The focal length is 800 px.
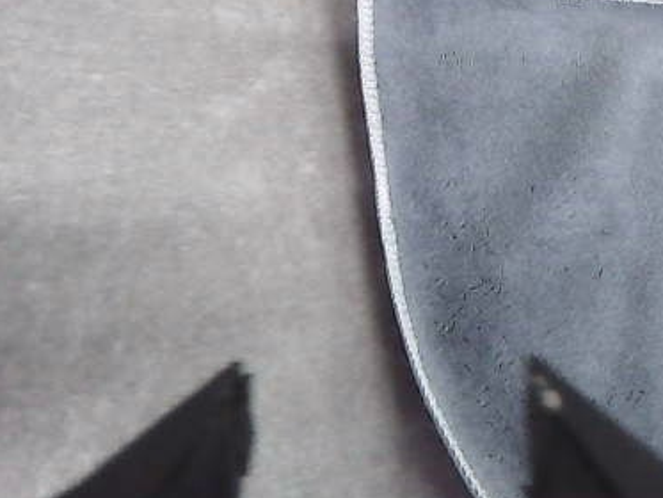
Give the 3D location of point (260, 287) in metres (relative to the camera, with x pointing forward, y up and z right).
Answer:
(0.244, -0.011, -0.021)

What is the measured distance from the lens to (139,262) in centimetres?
23.2

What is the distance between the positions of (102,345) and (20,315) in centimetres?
2.2

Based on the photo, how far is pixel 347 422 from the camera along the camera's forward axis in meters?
0.243

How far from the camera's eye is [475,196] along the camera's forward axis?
28.5cm

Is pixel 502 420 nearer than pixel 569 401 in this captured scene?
No

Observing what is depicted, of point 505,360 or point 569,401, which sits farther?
point 505,360

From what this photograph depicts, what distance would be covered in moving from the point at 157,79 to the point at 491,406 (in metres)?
0.146

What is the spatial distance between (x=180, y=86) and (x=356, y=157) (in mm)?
62

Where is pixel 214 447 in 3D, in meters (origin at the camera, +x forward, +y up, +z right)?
(0.104, -0.025, -0.014)

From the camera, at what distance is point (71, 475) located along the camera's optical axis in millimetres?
211

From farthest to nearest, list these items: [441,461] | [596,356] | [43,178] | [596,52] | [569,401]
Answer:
[596,52] → [596,356] → [441,461] → [43,178] → [569,401]

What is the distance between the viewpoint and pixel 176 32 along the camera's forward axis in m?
0.257

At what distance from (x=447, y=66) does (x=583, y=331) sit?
10.9 cm

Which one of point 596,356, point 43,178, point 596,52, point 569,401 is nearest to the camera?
point 569,401

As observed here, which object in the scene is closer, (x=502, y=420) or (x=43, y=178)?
(x=43, y=178)

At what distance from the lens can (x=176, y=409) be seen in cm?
11.0

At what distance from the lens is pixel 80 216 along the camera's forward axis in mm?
229

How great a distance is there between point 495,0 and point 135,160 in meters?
0.165

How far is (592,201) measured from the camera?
30.8 centimetres

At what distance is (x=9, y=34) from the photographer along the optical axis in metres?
0.235

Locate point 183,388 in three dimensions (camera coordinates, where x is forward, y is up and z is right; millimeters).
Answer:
(228, -38, -40)

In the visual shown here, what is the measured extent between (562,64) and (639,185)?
0.194 feet
